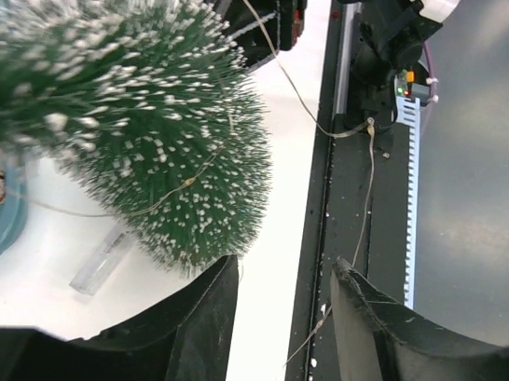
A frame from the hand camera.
(1) The translucent blue oval tray at (x=8, y=215): left or right of the hand?
Solution: Pretty sure it's left.
(2) What depth does the camera see the translucent blue oval tray at (x=8, y=215) at?
Solution: Approximately 333 millimeters.
